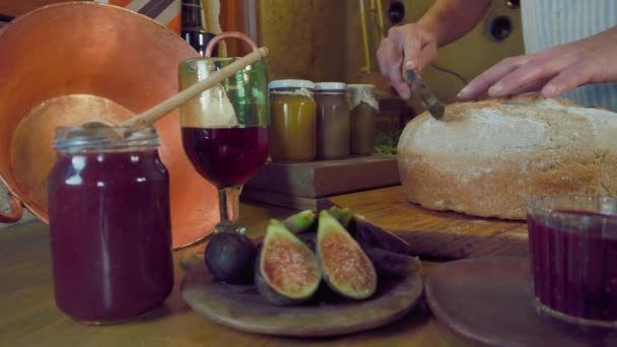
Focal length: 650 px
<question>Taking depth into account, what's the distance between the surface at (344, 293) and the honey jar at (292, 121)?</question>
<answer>19.5 inches</answer>
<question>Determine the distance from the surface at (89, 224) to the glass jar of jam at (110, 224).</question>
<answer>0.5 inches</answer>
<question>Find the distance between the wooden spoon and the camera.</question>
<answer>19.2 inches</answer>
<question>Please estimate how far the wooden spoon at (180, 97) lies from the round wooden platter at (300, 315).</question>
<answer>7.3 inches</answer>
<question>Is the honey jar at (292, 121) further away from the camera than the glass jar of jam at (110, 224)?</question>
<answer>Yes</answer>
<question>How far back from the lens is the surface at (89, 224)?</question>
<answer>17.9 inches</answer>
